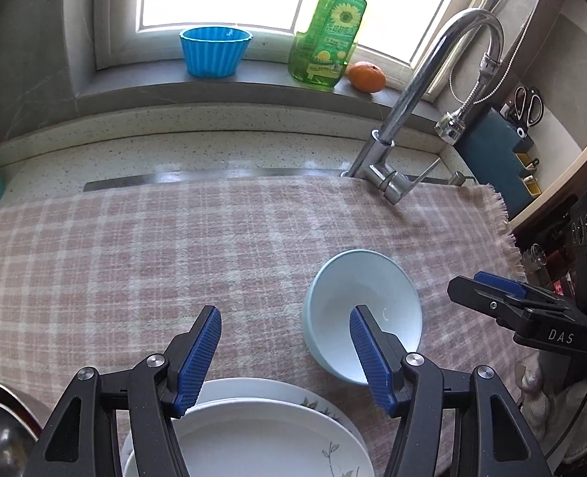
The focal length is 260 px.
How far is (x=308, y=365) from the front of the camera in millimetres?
209

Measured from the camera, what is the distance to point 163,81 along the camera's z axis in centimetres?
29.3

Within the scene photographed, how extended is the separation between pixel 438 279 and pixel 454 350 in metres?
0.100

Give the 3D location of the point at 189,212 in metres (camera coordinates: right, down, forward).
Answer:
(-0.110, -0.028, 0.256)

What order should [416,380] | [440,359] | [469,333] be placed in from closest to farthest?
[416,380] < [440,359] < [469,333]

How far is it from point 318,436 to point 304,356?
0.077 meters

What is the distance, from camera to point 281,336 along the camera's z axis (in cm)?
21.4

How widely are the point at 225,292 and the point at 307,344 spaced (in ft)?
0.296

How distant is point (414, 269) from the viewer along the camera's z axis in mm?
302

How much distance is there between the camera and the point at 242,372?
190mm

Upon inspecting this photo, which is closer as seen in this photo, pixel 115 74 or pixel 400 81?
pixel 115 74

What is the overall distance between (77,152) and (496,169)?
2.775 feet

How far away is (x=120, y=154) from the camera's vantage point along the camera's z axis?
0.309m

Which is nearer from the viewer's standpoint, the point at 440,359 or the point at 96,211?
the point at 96,211

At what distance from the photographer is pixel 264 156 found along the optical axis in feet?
1.237

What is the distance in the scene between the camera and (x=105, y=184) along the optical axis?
27.1 centimetres

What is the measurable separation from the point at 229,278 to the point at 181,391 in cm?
16.9

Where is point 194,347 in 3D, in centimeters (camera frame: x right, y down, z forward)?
(-3.6, 4.0, 8.2)

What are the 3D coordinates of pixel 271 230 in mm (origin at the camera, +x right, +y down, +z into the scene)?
(-24, -9, 271)

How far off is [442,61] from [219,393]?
1.244ft

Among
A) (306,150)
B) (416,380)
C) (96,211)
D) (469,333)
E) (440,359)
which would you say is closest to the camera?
(416,380)

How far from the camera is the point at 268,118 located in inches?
15.27

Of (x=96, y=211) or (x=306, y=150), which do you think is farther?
(x=306, y=150)
